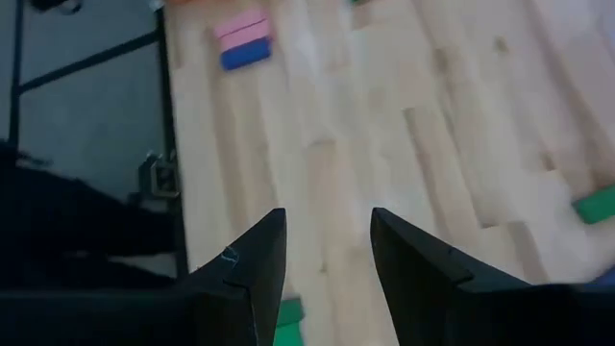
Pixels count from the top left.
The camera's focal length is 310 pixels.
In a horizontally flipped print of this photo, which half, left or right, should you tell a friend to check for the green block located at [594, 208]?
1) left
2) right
1
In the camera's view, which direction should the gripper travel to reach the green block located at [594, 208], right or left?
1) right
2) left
1
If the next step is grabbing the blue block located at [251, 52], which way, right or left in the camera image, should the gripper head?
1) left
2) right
1
